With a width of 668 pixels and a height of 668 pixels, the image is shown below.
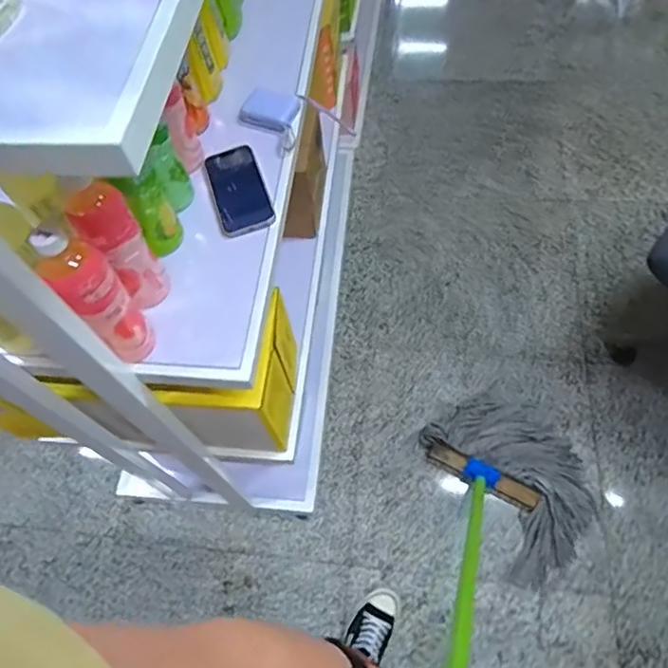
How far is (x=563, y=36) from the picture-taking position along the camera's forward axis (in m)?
2.305

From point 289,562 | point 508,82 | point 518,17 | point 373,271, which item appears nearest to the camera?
point 289,562

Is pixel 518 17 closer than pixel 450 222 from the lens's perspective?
No

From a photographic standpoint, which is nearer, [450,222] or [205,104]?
[205,104]

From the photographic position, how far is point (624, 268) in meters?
1.684

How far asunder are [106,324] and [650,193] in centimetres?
181.9

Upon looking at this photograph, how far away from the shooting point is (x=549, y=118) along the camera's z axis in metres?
2.021

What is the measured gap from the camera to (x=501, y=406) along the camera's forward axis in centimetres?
146.4

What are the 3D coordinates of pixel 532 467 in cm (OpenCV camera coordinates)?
(50.0, 33.6, 138.4)

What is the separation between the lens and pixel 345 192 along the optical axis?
5.906 feet

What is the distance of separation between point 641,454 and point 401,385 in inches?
25.09

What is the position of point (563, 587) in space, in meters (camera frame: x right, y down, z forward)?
(0.534, 0.592, 1.282)

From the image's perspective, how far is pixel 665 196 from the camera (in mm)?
1800

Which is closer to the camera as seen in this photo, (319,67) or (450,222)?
(319,67)

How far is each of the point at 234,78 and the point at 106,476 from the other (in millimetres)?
1061

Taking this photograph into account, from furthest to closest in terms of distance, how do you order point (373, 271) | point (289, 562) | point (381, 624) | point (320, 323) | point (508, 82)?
1. point (508, 82)
2. point (373, 271)
3. point (320, 323)
4. point (289, 562)
5. point (381, 624)

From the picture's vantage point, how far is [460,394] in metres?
1.508

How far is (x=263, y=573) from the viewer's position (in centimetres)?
134.0

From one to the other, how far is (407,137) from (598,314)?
36.68 inches

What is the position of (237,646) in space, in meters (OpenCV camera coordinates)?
(-0.056, 0.180, 0.317)

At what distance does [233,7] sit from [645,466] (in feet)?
4.601

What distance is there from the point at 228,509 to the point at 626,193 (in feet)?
5.233

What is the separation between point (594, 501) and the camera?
135.9 cm
